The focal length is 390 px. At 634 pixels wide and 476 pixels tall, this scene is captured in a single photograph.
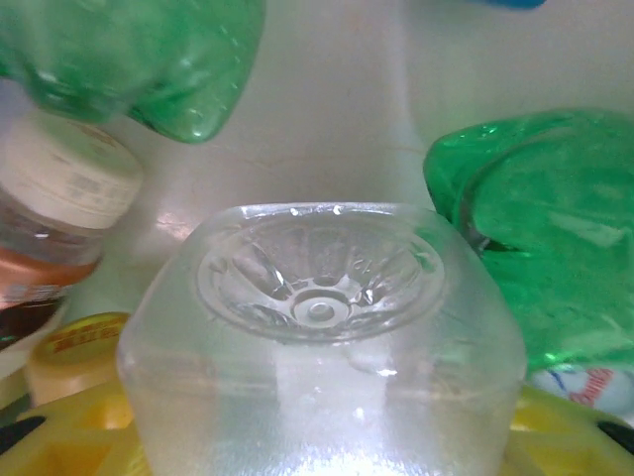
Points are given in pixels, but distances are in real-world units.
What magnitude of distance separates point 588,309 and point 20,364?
0.136 meters

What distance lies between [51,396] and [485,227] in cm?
11.1

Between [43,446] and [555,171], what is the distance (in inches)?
3.77

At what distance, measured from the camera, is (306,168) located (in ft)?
0.382

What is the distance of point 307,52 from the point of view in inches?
4.13

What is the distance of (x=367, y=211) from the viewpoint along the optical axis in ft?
0.358

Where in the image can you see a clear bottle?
(322, 298)

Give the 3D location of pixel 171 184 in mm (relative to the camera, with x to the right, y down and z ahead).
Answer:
(-44, -16, 120)

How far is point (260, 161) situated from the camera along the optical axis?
11.6 cm

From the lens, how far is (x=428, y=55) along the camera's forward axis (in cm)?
10.4

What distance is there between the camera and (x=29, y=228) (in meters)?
0.096

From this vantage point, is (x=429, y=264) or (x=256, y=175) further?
(x=256, y=175)

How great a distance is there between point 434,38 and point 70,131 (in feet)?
0.317

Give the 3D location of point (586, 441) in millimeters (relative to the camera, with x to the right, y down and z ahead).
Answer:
(41, 31, 58)

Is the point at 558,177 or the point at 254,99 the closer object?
the point at 558,177

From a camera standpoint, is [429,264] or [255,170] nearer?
[429,264]

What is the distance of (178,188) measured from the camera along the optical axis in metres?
0.120

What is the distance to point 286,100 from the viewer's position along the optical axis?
0.110m
